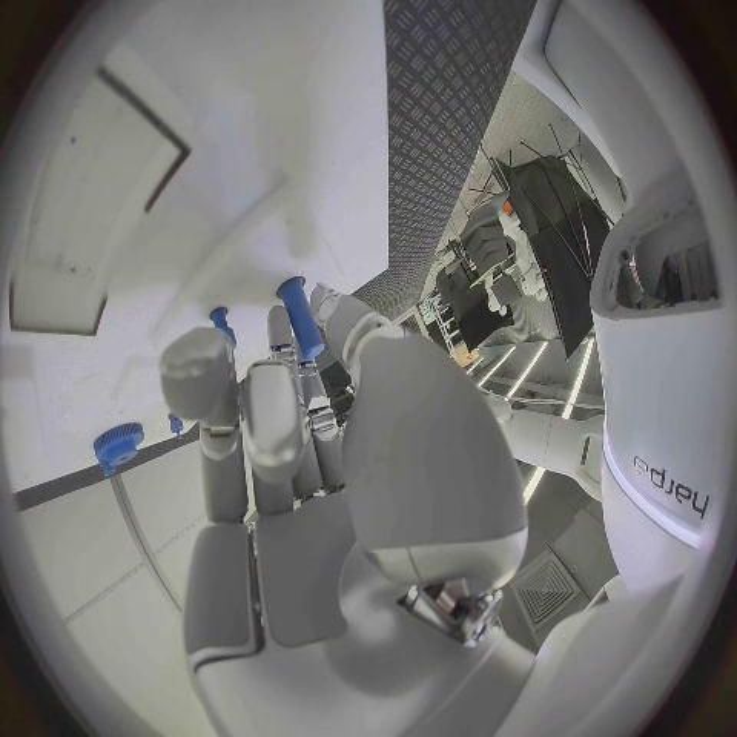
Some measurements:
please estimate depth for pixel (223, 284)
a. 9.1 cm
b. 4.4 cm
a
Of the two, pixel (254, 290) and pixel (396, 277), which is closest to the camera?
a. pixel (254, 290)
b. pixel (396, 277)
a
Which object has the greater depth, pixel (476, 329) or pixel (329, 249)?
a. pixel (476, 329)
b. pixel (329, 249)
a
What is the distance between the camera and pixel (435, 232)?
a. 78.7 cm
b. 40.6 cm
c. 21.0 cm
c
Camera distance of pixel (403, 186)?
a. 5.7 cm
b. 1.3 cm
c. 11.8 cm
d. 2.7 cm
c
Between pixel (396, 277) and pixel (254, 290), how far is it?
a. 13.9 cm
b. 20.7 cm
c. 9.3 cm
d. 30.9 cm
b
